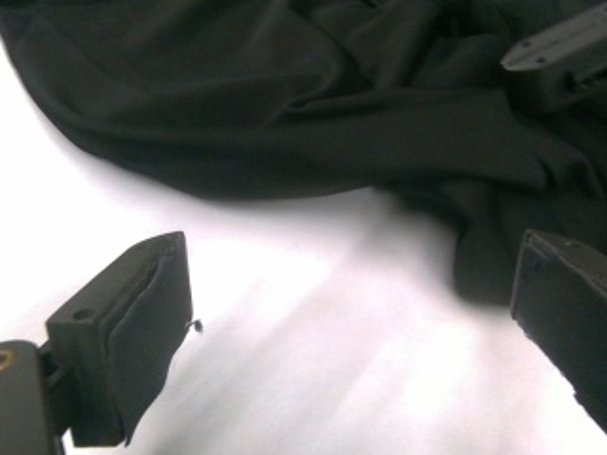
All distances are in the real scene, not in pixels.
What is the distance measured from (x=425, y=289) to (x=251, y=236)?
2.55 inches

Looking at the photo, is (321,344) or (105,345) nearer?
(105,345)

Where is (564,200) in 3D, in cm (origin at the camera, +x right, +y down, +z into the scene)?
(9.0, -0.9, 13.9)

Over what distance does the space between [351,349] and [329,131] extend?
73 millimetres

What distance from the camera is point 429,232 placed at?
6.30 inches

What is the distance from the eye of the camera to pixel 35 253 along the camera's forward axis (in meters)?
0.129

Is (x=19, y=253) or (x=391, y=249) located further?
(x=391, y=249)

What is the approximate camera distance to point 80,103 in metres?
0.161

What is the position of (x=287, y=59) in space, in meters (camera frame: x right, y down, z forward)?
(-0.007, -0.077, 0.188)

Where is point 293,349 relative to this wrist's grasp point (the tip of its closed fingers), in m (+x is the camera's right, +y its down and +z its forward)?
(-0.015, 0.030, 0.012)

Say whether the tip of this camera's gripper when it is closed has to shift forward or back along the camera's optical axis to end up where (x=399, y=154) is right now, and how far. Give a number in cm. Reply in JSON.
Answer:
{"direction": "forward", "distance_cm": 2.2}

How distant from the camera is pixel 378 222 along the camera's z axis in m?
0.158

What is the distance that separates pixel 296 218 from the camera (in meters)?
0.153

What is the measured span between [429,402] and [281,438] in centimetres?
4.6

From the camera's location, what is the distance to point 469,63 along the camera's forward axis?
0.534 ft

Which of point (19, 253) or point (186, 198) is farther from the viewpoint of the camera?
point (186, 198)

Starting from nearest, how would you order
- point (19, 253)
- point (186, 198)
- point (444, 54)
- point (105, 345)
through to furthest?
point (105, 345)
point (19, 253)
point (186, 198)
point (444, 54)

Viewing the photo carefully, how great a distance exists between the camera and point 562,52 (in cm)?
13.7

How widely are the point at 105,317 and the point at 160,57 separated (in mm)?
155

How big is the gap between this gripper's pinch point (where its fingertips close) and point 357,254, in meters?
0.036

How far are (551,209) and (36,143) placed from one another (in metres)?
0.184

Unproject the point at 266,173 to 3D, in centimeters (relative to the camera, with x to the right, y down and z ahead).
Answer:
(-1.3, -1.9, 14.8)

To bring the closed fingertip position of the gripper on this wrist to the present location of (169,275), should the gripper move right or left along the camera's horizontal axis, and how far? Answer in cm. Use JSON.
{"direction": "left", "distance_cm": 3.8}

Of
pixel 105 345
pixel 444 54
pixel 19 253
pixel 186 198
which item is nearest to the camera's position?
pixel 105 345

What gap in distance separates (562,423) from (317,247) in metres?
0.096

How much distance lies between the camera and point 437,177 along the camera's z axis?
0.135 metres

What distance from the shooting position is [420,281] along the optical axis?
14.7 cm
